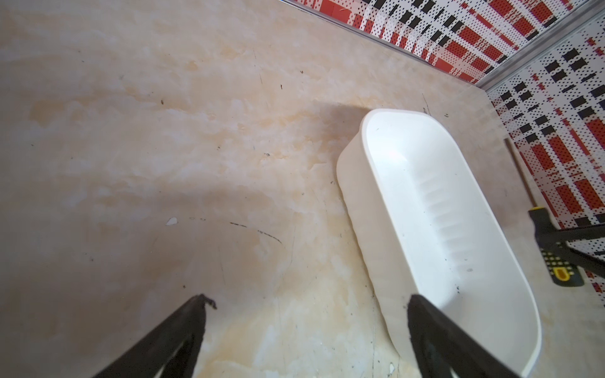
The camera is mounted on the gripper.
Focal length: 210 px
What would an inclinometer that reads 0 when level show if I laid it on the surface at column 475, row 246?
81°
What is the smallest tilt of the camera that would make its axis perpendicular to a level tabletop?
35°
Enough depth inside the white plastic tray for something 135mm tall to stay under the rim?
No
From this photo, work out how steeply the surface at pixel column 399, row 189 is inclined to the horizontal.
1°
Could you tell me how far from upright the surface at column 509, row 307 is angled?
11°
